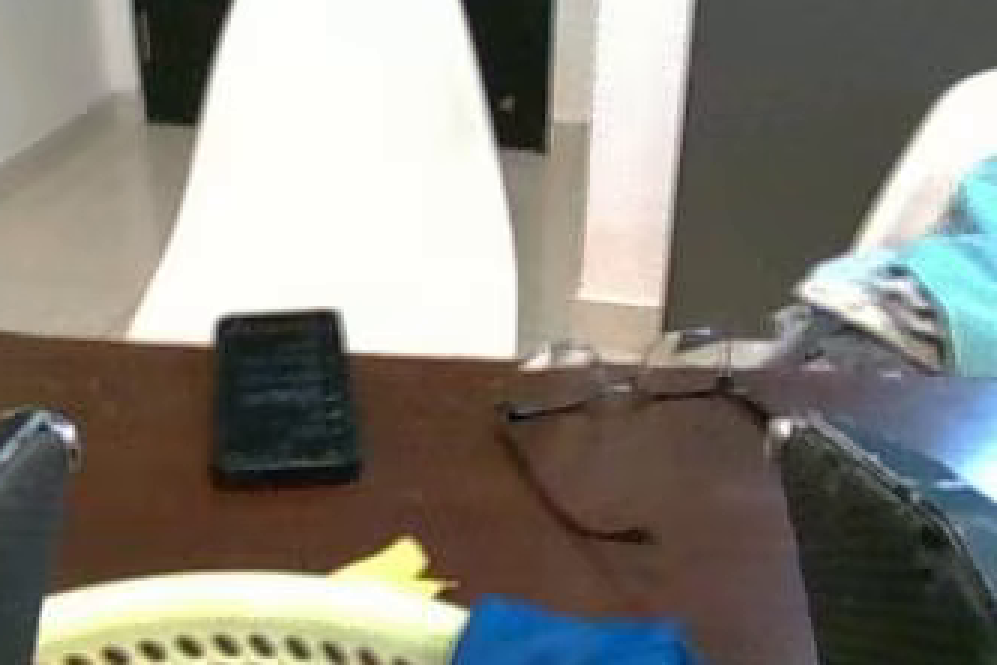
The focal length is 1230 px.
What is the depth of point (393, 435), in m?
0.625
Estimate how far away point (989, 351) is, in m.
0.822
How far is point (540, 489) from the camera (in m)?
0.576
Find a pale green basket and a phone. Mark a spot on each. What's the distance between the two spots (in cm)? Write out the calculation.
Pale green basket: at (270, 651), depth: about 35.8 cm
Phone: at (282, 390), depth: about 64.9 cm
Difference in the image plane: about 5.6 cm
Depth difference = 64.9 - 35.8 = 29.1 cm
Straight-line distance = sqrt(difference in the image plane^2 + depth difference^2) = sqrt(5.6^2 + 29.1^2) = 29.6 cm
